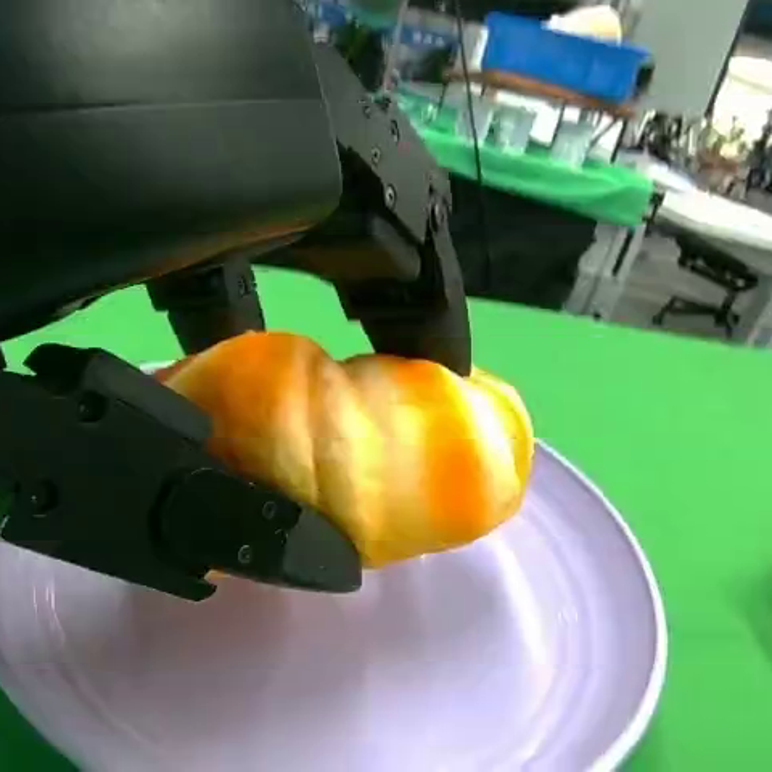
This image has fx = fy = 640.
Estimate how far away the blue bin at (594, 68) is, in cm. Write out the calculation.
Physical size ≈ 22.4 cm
Opposite edges: (489, 39), (636, 77)
Apparent size = √((636 − 489)² + (77 − 39)²) = 152 px
Depth = focal length × physical size / apparent size = 640 × 22.4 / 152 = 94.3 cm
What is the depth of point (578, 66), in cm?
90.6
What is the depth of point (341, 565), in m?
0.122
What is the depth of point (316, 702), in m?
0.151
